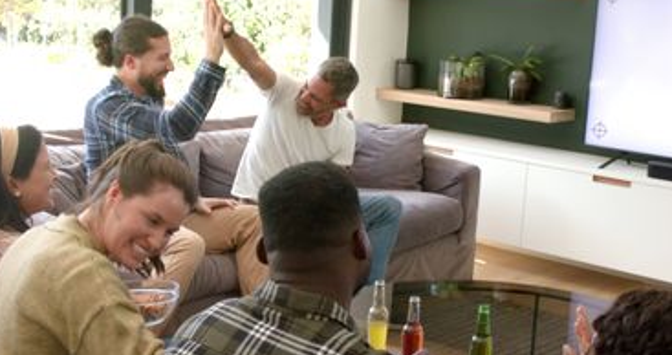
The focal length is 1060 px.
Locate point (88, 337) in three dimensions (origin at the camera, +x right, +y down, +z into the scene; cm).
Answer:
(-41, 27, 179)

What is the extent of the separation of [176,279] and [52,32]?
174 centimetres

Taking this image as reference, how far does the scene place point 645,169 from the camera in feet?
17.5

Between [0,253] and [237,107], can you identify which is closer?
[0,253]

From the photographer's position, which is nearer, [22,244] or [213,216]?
[22,244]

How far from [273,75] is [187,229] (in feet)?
2.41

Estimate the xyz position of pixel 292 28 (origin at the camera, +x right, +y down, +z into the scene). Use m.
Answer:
(-0.24, -0.83, 5.97)

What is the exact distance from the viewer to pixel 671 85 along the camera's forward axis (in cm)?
515

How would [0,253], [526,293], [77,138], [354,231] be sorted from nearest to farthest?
1. [354,231]
2. [0,253]
3. [526,293]
4. [77,138]

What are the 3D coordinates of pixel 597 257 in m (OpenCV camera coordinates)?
(1.32, 0.40, 5.30)

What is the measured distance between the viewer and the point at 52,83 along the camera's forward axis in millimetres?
4821

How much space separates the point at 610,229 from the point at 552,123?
0.81 metres

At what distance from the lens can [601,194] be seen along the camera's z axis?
17.2ft

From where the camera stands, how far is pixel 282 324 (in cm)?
155

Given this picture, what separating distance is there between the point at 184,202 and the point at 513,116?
375cm

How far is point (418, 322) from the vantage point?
2864mm

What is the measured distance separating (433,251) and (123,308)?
3199mm

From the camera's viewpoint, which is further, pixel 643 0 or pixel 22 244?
pixel 643 0

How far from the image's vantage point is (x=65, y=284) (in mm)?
1799

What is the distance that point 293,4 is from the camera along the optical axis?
19.6 feet

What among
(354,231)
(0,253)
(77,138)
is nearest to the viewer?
(354,231)

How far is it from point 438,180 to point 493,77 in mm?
1128

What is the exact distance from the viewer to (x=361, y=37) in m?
6.08
